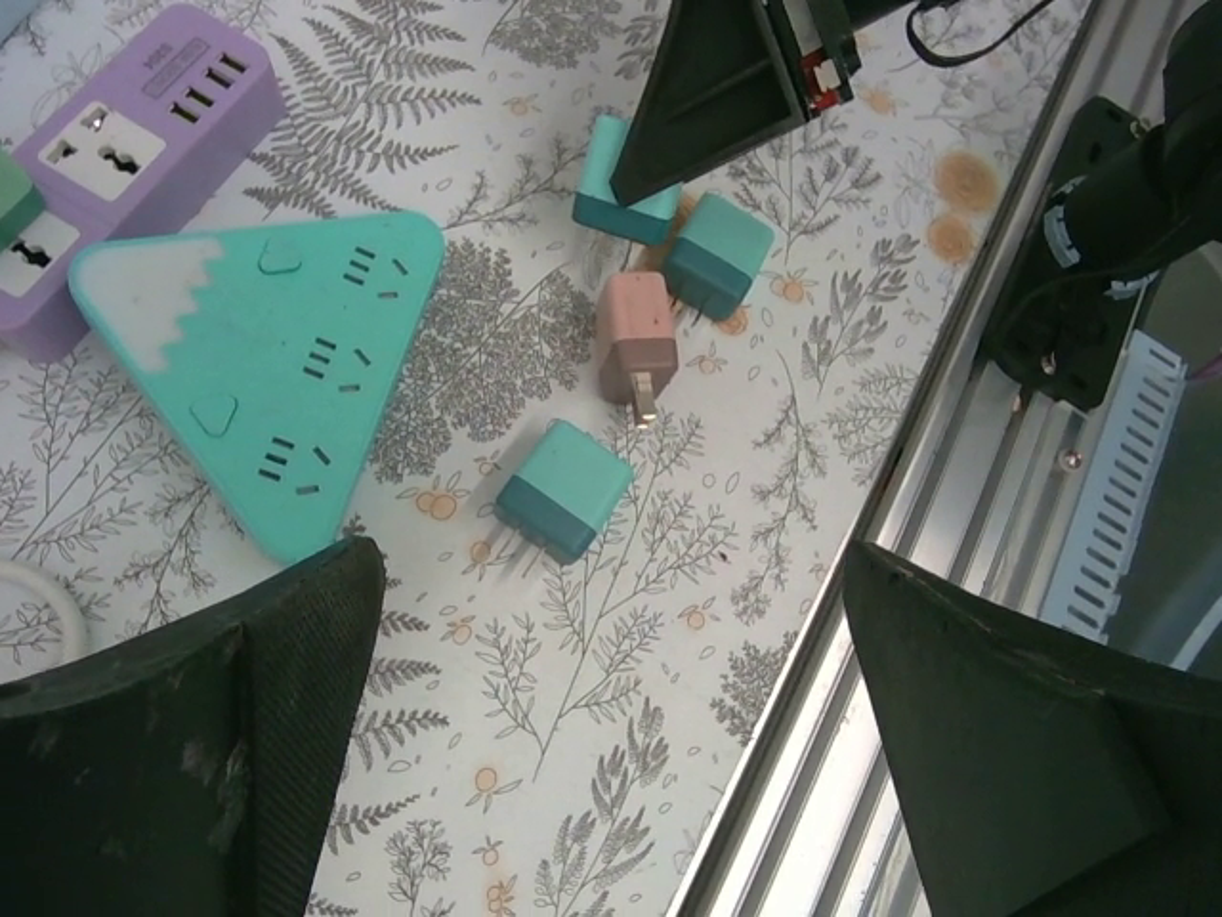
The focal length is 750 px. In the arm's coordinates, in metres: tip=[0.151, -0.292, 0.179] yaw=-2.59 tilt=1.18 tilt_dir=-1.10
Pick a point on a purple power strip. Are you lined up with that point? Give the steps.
Purple power strip: at (125, 163)
Spot straight below the gripper: (533, 625)
Error right in the image ≈ -0.173 m
Error up in the image ≈ 0.173 m
Image right, in the arm's axes = (cos(yaw), sin(yaw)) = (cos(-2.59), sin(-2.59)) = (-0.852, -0.524)
Image up, in the arm's axes = (-sin(yaw), cos(yaw)) = (0.524, -0.852)
Move = error right × image right + error up × image up = -0.173 × (-0.852, -0.524) + 0.173 × (0.524, -0.852) = (0.238, -0.057) m
Target = tip + move = (0.151, -0.292) + (0.238, -0.057) = (0.389, -0.349) m
Distance to move = √(0.238² + (-0.057)²) = 0.245 m
Lined up (within 0.02 m)? 0.245 ≥ 0.02, so no
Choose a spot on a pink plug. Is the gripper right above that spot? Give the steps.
Pink plug: at (634, 325)
Spot straight below the gripper: (533, 625)
Error right in the image ≈ 0.034 m
Error up in the image ≈ 0.118 m
Image right, in the arm's axes = (cos(yaw), sin(yaw)) = (cos(-2.59), sin(-2.59)) = (-0.852, -0.524)
Image up, in the arm's axes = (-sin(yaw), cos(yaw)) = (0.524, -0.852)
Move = error right × image right + error up × image up = 0.034 × (-0.852, -0.524) + 0.118 × (0.524, -0.852) = (0.033, -0.118) m
Target = tip + move = (0.151, -0.292) + (0.033, -0.118) = (0.184, -0.410) m
Distance to move = √(0.033² + (-0.118)²) = 0.123 m
Lined up (within 0.02 m)? 0.123 ≥ 0.02, so no
